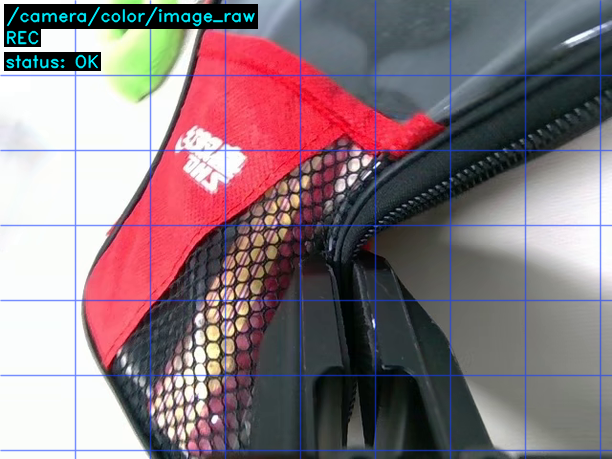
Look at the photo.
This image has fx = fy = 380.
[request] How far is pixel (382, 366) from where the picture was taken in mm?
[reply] 61
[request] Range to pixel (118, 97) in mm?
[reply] 250
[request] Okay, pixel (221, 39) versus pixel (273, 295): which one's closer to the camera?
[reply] pixel (273, 295)
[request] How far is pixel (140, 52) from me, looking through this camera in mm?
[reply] 213
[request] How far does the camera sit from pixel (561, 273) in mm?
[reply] 82
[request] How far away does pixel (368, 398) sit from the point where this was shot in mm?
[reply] 63
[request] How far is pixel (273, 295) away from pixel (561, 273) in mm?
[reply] 67
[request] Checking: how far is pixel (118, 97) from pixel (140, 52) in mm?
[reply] 50
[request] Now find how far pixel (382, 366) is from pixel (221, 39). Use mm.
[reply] 121
